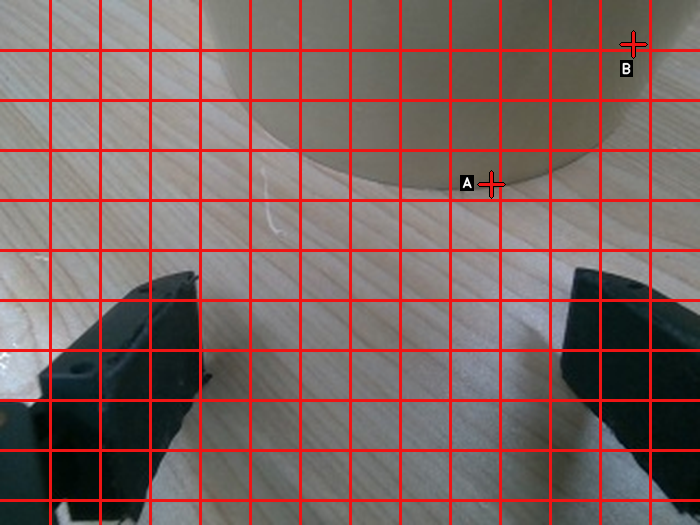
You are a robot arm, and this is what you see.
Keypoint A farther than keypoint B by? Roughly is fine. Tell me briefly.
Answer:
27 millimetres, approximately.
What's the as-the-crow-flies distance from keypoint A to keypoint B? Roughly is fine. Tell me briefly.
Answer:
Around 42 millimetres, point to point.
